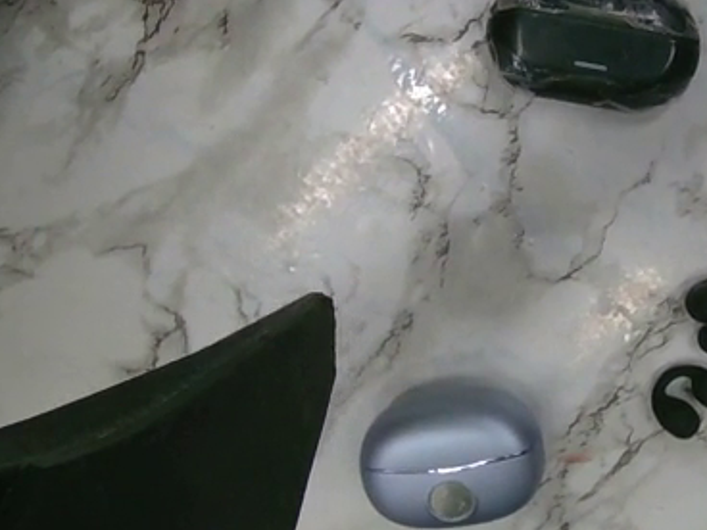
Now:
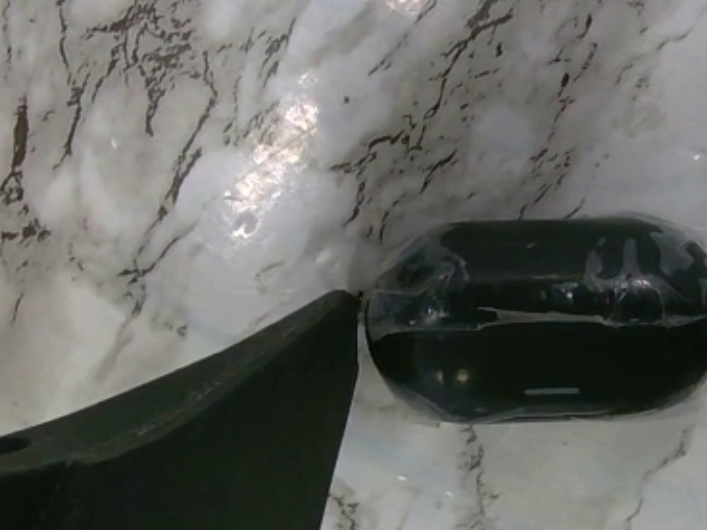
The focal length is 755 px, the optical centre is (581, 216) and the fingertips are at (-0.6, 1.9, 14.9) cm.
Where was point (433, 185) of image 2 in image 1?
out of view
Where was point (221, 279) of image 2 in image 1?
out of view
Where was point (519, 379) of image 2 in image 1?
[573, 53]
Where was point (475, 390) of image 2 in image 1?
[545, 57]
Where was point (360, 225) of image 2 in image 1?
out of view
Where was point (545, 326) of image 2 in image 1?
[594, 20]
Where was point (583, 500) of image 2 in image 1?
[577, 204]
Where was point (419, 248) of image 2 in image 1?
out of view
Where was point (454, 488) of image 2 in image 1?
[495, 177]
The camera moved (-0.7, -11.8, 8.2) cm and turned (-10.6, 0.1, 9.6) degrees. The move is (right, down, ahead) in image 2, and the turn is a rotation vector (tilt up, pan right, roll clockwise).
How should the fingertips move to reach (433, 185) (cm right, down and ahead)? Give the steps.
In image 1: out of view, so can't triangulate
Depth ≈ 14.5 cm
Right of the camera = (x − centre x) × depth / focal length = (433 − 581) × 14.5 / 755 = -2.8 cm
Down from the camera = (y − centre y) × depth / focal length = (185 − 216) × 14.5 / 755 = -0.6 cm
Offset = (right, down, depth) − fingertips = (-2.8, -0.6, 14.5) − (-0.6, 1.9, 14.9) = (-2.2, -2.5, -0.4) cm
Between the fingers? no
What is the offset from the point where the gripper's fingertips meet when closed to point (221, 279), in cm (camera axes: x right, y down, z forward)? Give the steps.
In image 1: out of view, so can't triangulate
Depth ≈ 14.9 cm
Right of the camera = (x − centre x) × depth / focal length = (221 − 581) × 14.9 / 755 = -7.1 cm
Down from the camera = (y − centre y) × depth / focal length = (279 − 216) × 14.9 / 755 = 1.2 cm
Offset = (right, down, depth) − fingertips = (-7.1, 1.2, 14.9) − (-0.6, 1.9, 14.9) = (-6.5, -0.7, 0.0) cm
Between the fingers? no
